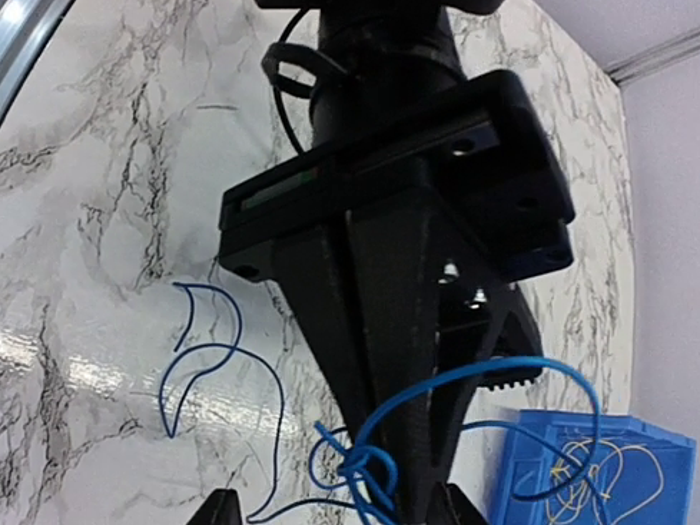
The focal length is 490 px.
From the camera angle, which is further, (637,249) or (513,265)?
(637,249)

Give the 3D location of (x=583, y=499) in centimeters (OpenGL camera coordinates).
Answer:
(25.3, -25.4, -45.0)

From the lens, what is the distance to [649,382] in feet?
1.86

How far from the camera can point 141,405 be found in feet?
0.82

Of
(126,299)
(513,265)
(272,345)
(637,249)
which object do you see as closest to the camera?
(513,265)

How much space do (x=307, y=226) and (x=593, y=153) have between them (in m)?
0.60

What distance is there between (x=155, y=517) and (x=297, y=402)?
4.49 inches

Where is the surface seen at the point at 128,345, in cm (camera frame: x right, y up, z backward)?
(-12.2, -4.6, -25.2)

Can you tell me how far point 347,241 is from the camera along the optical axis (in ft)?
0.42

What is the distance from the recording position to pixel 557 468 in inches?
16.54

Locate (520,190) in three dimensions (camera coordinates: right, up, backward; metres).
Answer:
(0.045, 0.019, -0.125)

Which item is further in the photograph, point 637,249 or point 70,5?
point 637,249

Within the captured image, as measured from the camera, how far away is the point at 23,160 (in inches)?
9.13

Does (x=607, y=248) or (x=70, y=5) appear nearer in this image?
(x=70, y=5)

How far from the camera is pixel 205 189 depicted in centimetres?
29.4

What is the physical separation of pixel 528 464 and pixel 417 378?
30.9 cm

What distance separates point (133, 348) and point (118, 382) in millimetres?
21

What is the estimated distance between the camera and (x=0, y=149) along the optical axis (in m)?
0.22

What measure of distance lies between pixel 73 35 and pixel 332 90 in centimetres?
21.6

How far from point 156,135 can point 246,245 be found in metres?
0.18

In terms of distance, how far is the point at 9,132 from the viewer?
22.8cm

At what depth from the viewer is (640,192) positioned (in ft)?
2.21

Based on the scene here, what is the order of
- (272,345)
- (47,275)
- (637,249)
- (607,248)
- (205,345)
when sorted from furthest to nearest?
(637,249)
(607,248)
(272,345)
(205,345)
(47,275)
